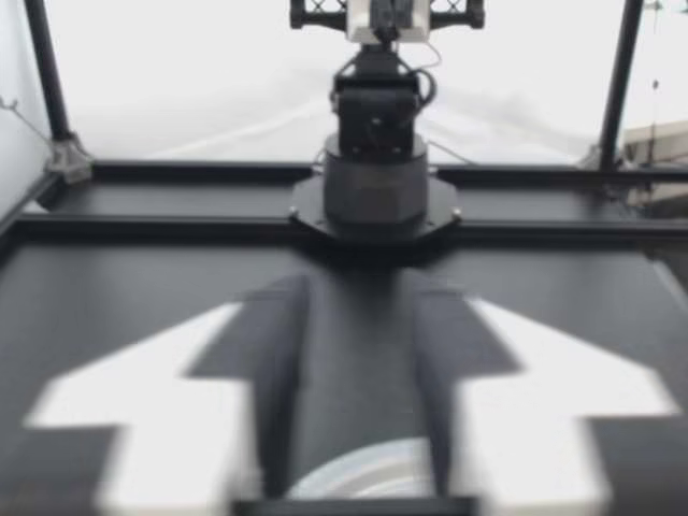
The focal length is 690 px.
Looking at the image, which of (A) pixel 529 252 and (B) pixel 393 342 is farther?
(A) pixel 529 252

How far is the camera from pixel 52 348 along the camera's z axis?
605 millimetres

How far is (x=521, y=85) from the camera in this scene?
40.79 inches

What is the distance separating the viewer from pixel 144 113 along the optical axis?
1.04 m

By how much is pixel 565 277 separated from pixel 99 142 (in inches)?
28.79

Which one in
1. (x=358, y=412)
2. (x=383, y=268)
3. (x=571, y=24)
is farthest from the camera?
(x=571, y=24)

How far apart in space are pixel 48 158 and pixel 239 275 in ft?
1.24

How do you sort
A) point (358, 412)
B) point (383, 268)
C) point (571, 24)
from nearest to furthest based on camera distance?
1. point (358, 412)
2. point (383, 268)
3. point (571, 24)

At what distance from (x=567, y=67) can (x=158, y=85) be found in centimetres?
61.0

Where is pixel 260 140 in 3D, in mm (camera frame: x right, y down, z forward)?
(-166, -180, 1089)

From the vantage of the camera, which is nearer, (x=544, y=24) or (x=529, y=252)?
(x=529, y=252)

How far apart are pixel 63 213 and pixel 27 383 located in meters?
0.33

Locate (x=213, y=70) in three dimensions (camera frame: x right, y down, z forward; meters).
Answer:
(-0.228, -0.276, 1.030)

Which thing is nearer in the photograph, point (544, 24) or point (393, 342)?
point (393, 342)

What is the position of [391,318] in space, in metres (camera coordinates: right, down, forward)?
(0.025, 0.061, 0.650)

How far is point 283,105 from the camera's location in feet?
3.52

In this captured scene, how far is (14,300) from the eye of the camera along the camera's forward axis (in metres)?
0.67

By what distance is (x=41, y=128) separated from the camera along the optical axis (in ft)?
2.91

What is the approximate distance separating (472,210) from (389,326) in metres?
0.26

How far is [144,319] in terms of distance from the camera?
0.65 meters

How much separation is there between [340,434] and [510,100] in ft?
2.26

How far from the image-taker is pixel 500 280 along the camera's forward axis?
70.3 centimetres

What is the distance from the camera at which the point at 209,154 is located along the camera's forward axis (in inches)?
42.75
